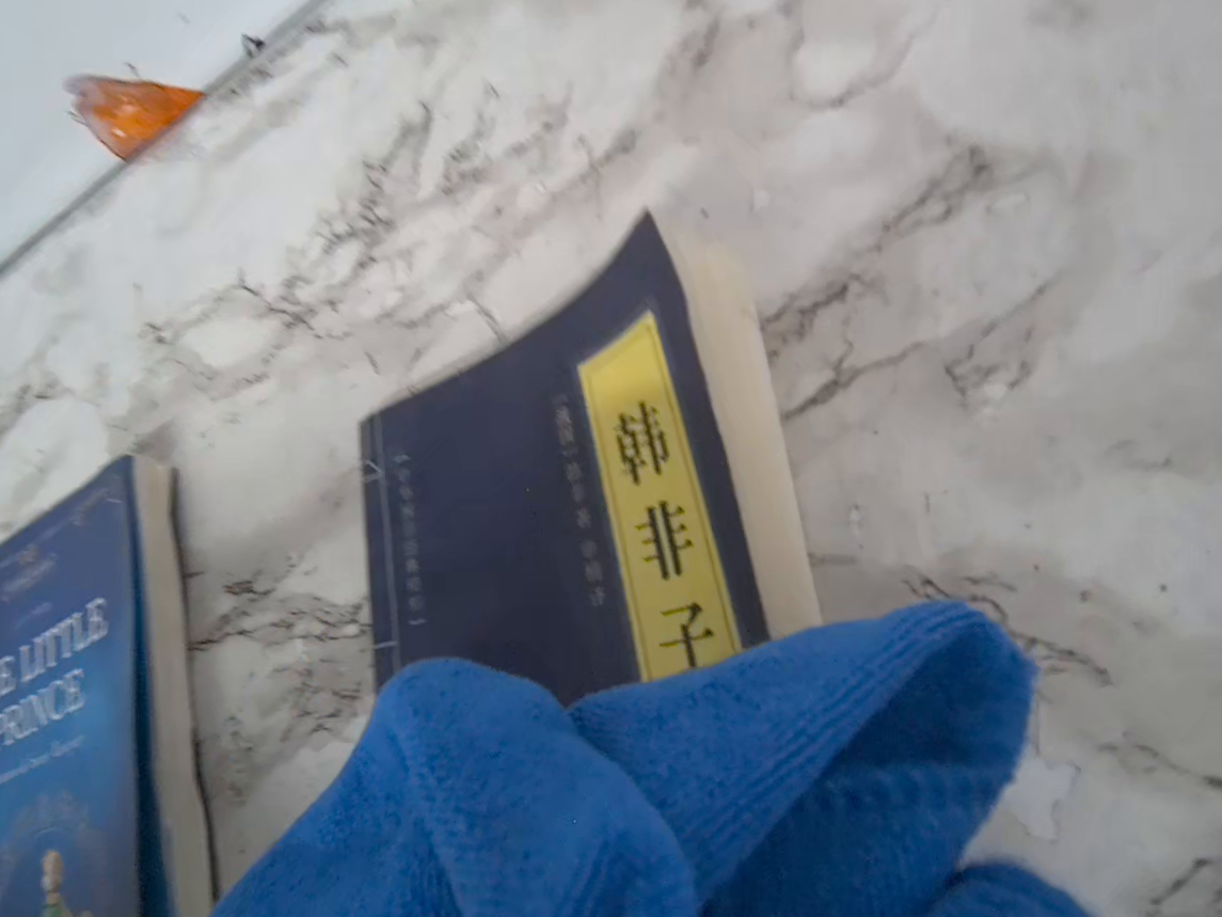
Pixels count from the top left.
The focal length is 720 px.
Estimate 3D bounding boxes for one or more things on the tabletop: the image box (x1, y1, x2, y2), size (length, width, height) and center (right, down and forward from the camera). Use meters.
dark blue book: [361, 218, 818, 702]; [0.126, 0.097, 0.027]; [-0.018, 0.011, 0.191] m

